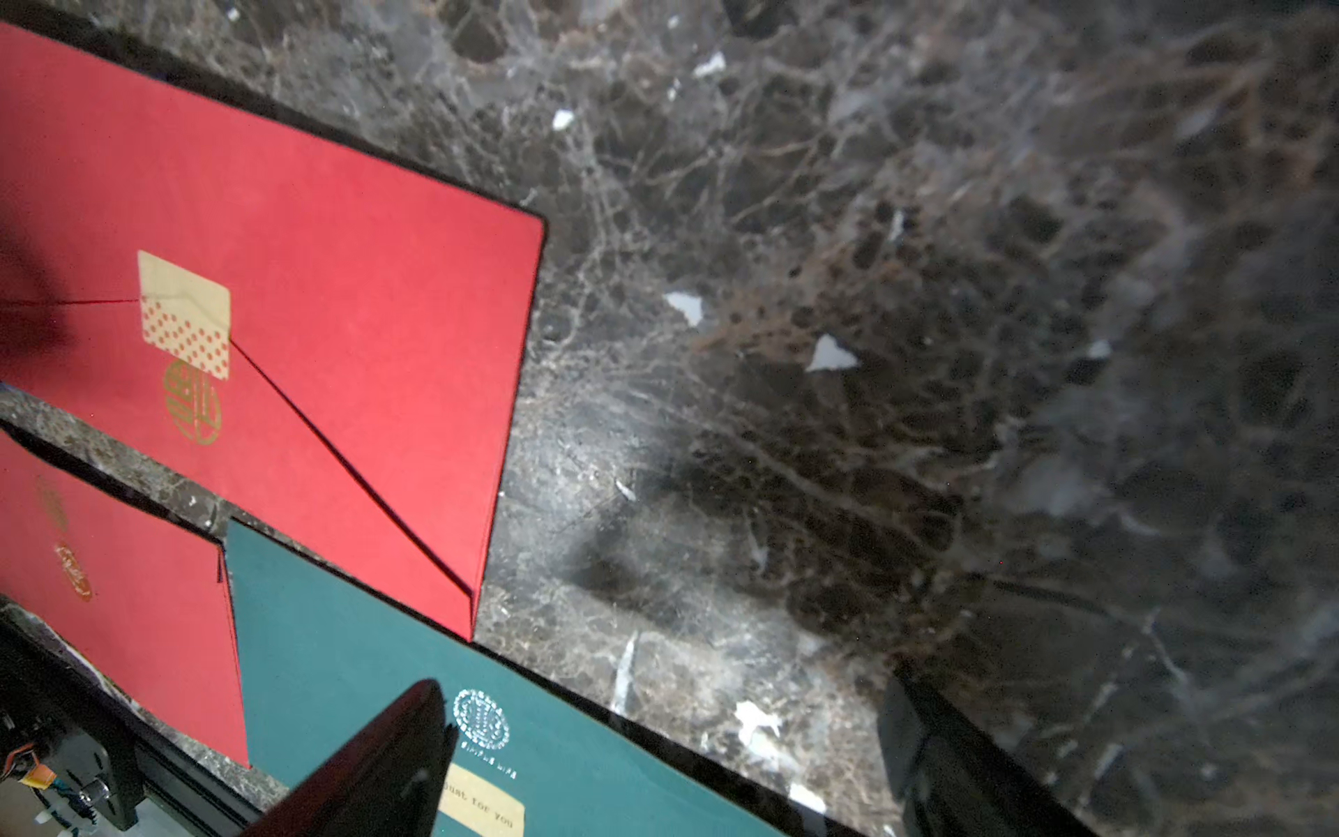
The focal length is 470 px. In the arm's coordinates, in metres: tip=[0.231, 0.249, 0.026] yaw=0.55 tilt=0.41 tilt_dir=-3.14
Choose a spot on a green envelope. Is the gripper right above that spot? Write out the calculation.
Green envelope: at (332, 652)
Spot straight below the gripper: (691, 642)
Error right in the picture: about -0.129 m
Error up in the picture: about -0.038 m
Picture right, in the arm's axes = (cos(yaw), sin(yaw)) = (cos(0.55), sin(0.55)) = (0.853, 0.523)
Picture up, in the arm's axes = (-sin(yaw), cos(yaw)) = (-0.523, 0.853)
Move = error right * picture right + error up * picture up = -0.129 * (0.853, 0.523) + (-0.038) * (-0.523, 0.853) = (-0.090, -0.100) m
Goal = tip + move = (0.231, 0.249) + (-0.090, -0.100) = (0.141, 0.149) m
Length of the move = sqrt((-0.090)^2 + (-0.100)^2) = 0.135 m
Lined up (within 0.02 m)? 0.135 >= 0.02, so no
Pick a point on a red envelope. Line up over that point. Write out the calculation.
Red envelope: at (323, 393)
Spot straight below the gripper: (691, 642)
Error right in the picture: about -0.106 m
Error up in the picture: about 0.049 m
Picture right, in the arm's axes = (cos(yaw), sin(yaw)) = (cos(0.55), sin(0.55)) = (0.853, 0.523)
Picture up, in the arm's axes = (-sin(yaw), cos(yaw)) = (-0.523, 0.853)
Move = error right * picture right + error up * picture up = -0.106 * (0.853, 0.523) + 0.049 * (-0.523, 0.853) = (-0.116, -0.014) m
Goal = tip + move = (0.231, 0.249) + (-0.116, -0.014) = (0.115, 0.235) m
Length of the move = sqrt((-0.116)^2 + (-0.014)^2) = 0.117 m
Lined up before moving (within 0.02 m)? 0.117 >= 0.02, so no
